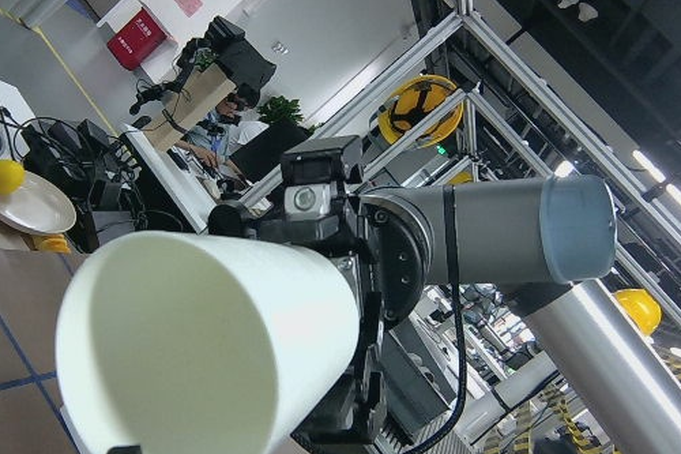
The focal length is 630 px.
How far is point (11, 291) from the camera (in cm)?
96.9
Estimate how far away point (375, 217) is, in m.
0.34
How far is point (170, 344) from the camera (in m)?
0.19
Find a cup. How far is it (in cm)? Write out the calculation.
Position in the image: (202, 342)
Opposite edges: (91, 256), (293, 429)
Apparent size = √((293 - 91)² + (429 - 256)²) = 266 px
Physical size ≈ 7.2 cm
Distance from the camera = focal length × physical size / apparent size = 630 × 7.2 / 266 = 17.1 cm
